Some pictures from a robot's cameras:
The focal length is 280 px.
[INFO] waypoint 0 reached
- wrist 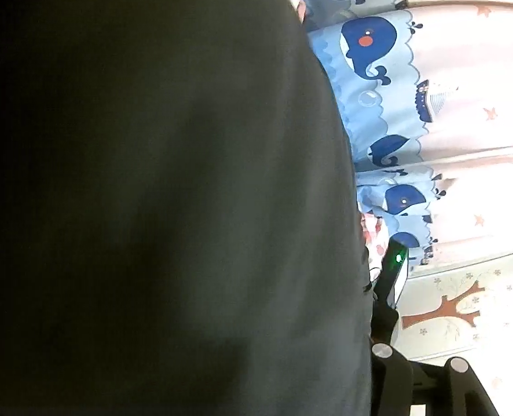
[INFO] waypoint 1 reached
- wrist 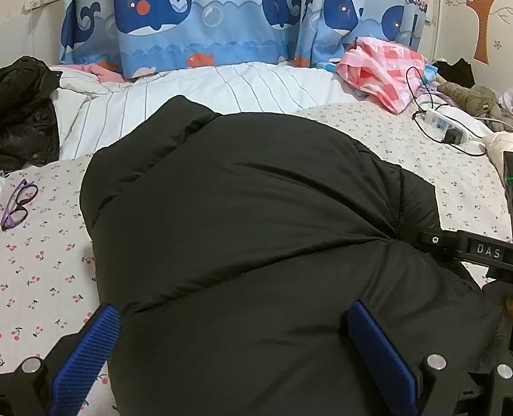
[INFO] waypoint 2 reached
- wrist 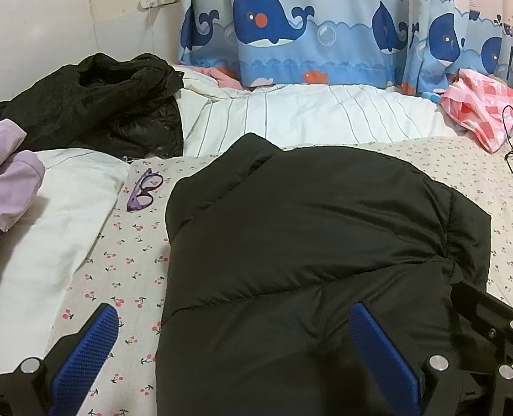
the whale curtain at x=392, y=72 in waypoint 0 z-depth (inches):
35.8
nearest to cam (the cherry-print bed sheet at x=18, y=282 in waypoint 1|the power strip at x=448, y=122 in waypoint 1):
cherry-print bed sheet
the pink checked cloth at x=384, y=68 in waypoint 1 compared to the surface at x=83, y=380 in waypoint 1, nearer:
surface at x=83, y=380 in waypoint 1
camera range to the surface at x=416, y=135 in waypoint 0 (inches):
42.2
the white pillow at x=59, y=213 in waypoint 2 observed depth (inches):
13.9
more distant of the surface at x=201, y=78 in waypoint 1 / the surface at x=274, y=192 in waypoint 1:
surface at x=201, y=78 in waypoint 1
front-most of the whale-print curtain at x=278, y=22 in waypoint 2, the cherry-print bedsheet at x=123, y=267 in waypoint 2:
cherry-print bedsheet
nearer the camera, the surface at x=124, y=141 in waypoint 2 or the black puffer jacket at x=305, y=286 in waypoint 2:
black puffer jacket at x=305, y=286 in waypoint 2
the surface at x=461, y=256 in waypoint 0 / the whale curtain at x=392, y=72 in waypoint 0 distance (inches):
50.1
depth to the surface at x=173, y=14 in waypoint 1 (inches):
28.9
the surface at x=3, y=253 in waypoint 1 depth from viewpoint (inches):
11.4
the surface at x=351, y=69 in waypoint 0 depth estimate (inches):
37.0
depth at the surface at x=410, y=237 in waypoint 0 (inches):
55.2
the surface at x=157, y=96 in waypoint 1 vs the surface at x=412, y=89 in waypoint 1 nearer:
surface at x=157, y=96 in waypoint 1
